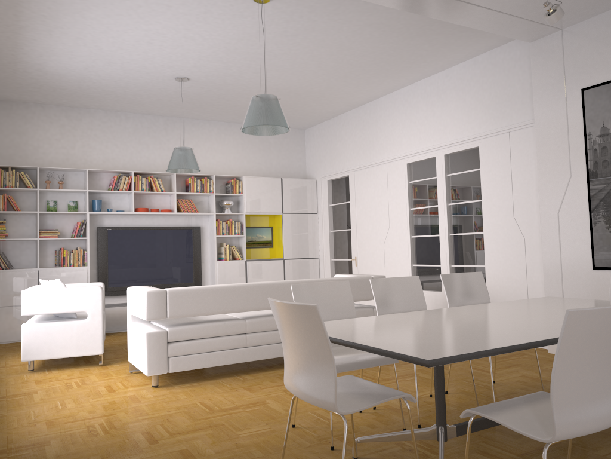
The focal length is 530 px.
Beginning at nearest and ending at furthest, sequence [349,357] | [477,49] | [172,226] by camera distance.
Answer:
[349,357]
[477,49]
[172,226]

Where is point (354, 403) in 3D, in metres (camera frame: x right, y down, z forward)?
(0.22, 0.83, 2.38)

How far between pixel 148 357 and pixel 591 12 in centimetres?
516

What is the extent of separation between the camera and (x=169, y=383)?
476 cm

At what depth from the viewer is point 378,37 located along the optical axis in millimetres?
5916

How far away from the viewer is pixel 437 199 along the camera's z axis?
7.26 m

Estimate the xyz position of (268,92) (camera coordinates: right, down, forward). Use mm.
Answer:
(-543, -1864, 7833)

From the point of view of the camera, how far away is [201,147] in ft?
30.5

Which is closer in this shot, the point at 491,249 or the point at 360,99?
the point at 491,249

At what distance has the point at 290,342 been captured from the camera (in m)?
2.51

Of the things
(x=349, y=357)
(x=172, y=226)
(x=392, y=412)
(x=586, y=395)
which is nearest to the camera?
(x=586, y=395)

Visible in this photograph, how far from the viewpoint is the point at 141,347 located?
469 centimetres

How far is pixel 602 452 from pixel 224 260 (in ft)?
22.3

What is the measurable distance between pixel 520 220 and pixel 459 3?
102 inches

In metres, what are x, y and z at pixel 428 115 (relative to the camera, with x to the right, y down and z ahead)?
(1.71, -1.43, 7.37)

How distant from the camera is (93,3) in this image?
194 inches

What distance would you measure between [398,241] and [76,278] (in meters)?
4.79

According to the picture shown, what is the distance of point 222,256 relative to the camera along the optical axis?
902 cm

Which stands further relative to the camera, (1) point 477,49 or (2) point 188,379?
(1) point 477,49

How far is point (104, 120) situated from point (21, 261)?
98.8 inches

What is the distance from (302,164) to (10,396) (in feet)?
22.3

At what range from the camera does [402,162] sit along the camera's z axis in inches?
308

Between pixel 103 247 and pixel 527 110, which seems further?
pixel 103 247
